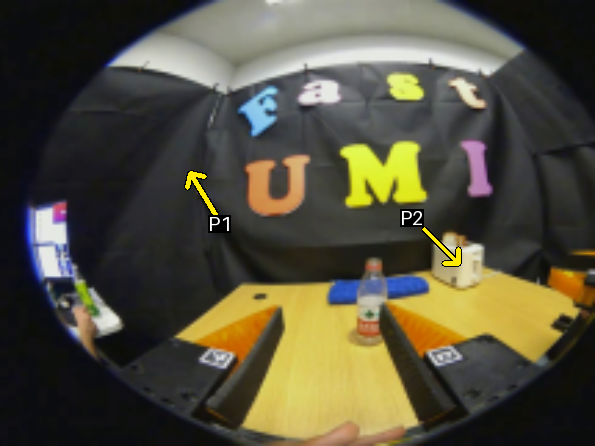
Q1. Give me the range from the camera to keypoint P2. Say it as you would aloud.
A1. four hundred fifty-five millimetres

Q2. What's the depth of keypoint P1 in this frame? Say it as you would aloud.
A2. eight hundred thirty millimetres

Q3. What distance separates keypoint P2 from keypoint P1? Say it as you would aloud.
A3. one thousand one hundred sixty millimetres

